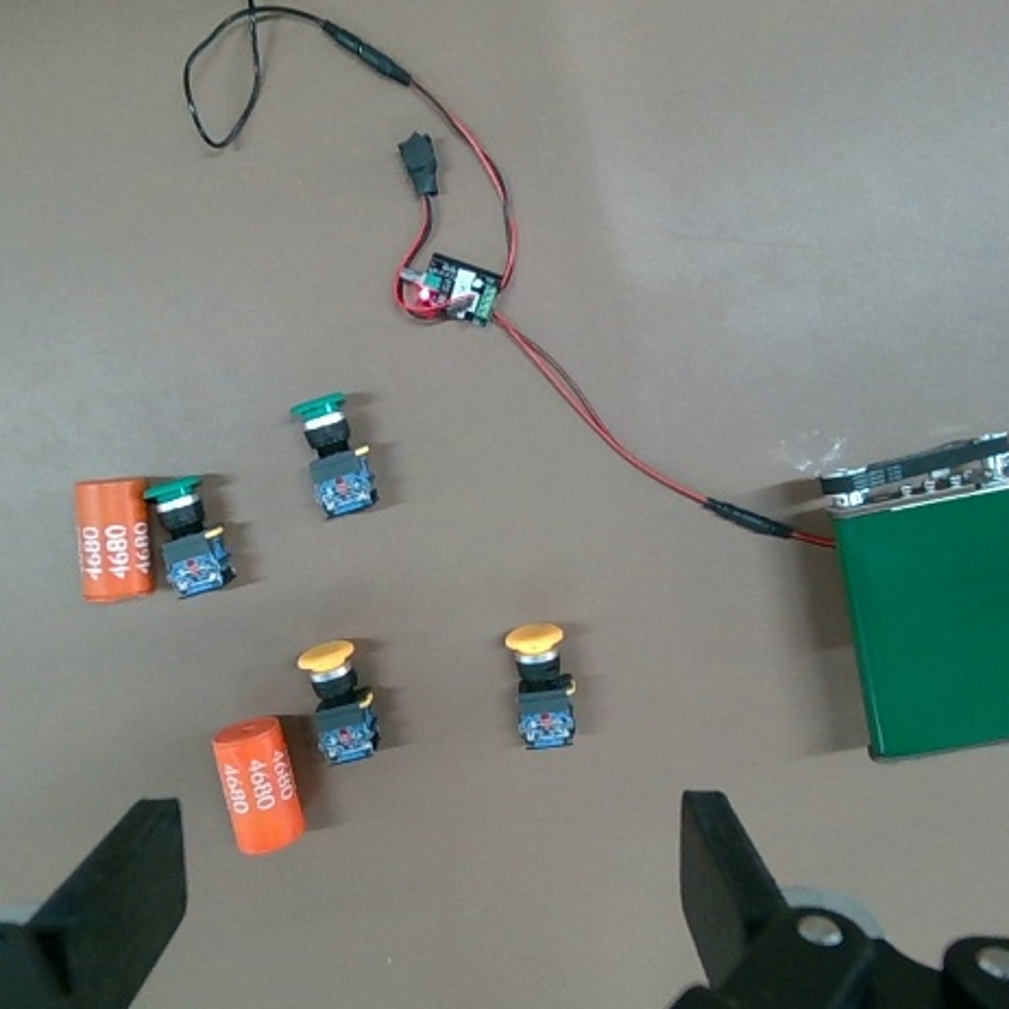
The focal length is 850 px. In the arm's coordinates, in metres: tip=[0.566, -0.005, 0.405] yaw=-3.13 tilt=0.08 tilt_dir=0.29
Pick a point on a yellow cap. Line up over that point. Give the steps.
Yellow cap: at (530, 639)
Spot straight below the gripper: (521, 520)
Gap right in the picture ≈ 0.007 m
Gap up in the picture ≈ -0.074 m
Picture right, in the arm's axes = (cos(yaw), sin(yaw)) = (cos(-3.13), sin(-3.13)) = (-1.000, -0.012)
Picture up, in the arm's axes = (-sin(yaw), cos(yaw)) = (0.012, -1.000)
Move = gap right × picture right + gap up × picture up = 0.007 × (-1.000, -0.012) + (-0.074) × (0.012, -1.000) = (-0.008, 0.074) m
Target = tip + move = (0.566, -0.005) + (-0.008, 0.074) = (0.558, 0.069) m
Distance to move = √((-0.008)² + 0.074²) = 0.074 m
Lined up before the move (within 0.02 m)? 0.074 ≥ 0.02, so no
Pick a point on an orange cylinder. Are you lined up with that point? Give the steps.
Orange cylinder: at (249, 748)
Spot straight below the gripper: (521, 520)
Gap right in the picture ≈ -0.180 m
Gap up in the picture ≈ -0.145 m
Picture right, in the arm's axes = (cos(yaw), sin(yaw)) = (cos(-3.13), sin(-3.13)) = (-1.000, -0.012)
Picture up, in the arm's axes = (-sin(yaw), cos(yaw)) = (0.012, -1.000)
Move = gap right × picture right + gap up × picture up = -0.180 × (-1.000, -0.012) + (-0.145) × (0.012, -1.000) = (0.178, 0.147) m
Target = tip + move = (0.566, -0.005) + (0.178, 0.147) = (0.744, 0.142) m
Distance to move = √(0.178² + 0.147²) = 0.231 m
Lined up (within 0.02 m)? 0.231 ≥ 0.02, so no
